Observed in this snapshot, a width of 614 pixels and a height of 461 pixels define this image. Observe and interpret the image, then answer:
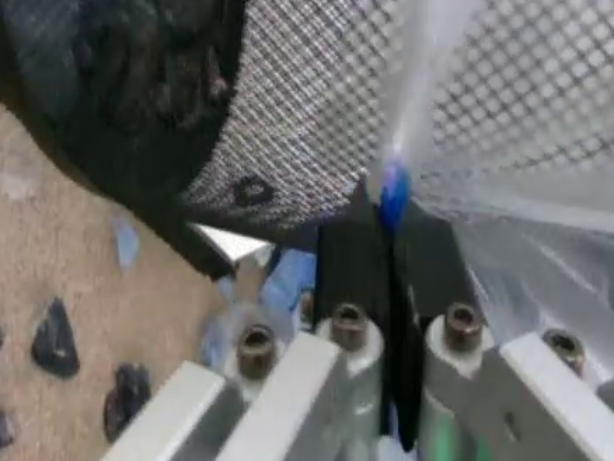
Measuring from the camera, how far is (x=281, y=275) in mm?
965

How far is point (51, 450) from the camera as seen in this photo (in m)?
0.45

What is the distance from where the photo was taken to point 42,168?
51.8cm

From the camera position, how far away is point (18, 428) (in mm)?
428

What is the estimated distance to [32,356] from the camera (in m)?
0.46

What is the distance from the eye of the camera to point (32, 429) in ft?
1.44

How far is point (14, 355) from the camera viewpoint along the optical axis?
1.446 ft
